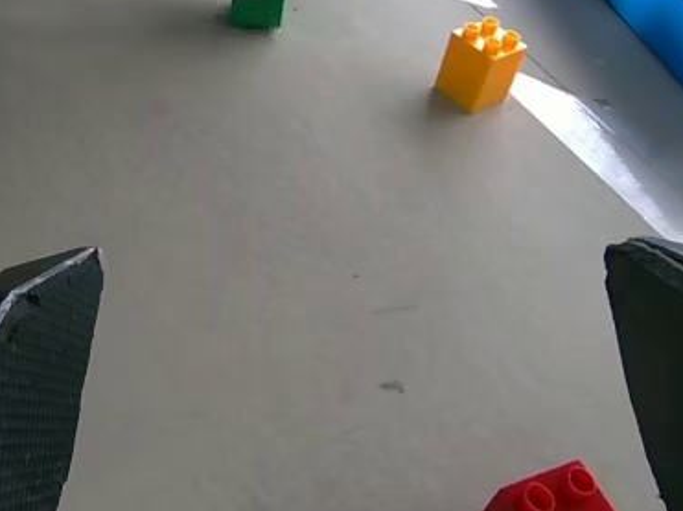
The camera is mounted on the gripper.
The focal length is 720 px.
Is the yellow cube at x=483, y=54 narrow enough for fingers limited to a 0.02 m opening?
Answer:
nope
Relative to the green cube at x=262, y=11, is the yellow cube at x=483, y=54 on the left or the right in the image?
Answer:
right
